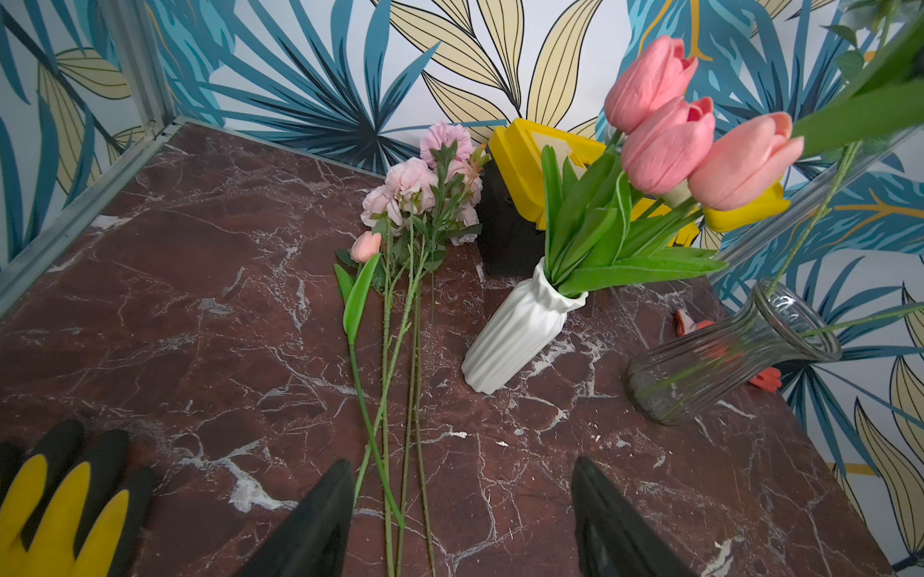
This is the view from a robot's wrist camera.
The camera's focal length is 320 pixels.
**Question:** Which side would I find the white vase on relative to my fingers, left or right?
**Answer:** Right

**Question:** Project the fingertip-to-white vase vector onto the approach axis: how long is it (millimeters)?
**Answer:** Roughly 195 mm

